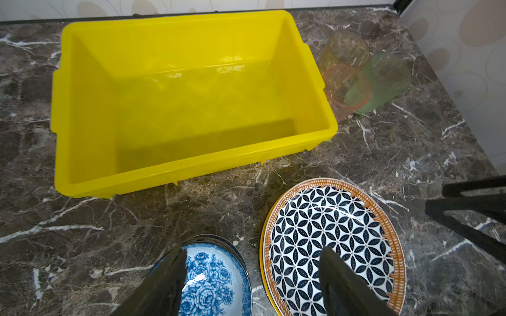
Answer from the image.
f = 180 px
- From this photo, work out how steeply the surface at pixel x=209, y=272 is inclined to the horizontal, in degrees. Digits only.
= 15
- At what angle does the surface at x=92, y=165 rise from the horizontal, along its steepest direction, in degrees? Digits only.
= 90
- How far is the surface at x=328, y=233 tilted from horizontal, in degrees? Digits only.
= 3
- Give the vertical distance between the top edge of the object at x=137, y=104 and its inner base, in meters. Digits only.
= 0.090
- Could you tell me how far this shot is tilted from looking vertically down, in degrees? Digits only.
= 20
